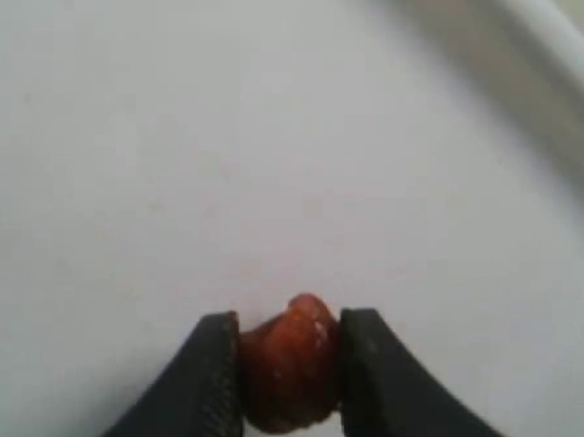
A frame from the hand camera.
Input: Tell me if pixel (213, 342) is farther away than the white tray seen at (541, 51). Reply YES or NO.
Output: NO
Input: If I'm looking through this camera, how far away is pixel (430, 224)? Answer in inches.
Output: 5.6 in
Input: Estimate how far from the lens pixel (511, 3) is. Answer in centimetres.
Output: 12.7 cm
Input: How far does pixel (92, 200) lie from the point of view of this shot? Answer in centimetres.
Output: 12.9 cm
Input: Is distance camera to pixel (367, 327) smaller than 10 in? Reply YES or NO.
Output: YES
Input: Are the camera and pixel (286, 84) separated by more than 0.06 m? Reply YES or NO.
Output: YES
